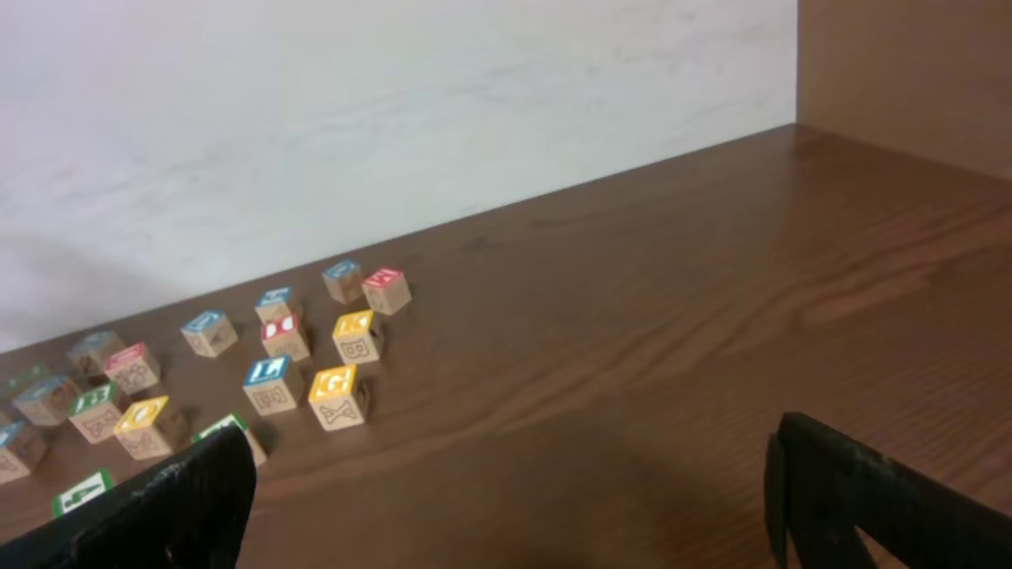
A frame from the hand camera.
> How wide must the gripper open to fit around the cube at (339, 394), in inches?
about 1.5 in
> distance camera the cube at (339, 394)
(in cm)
about 34.2 cm
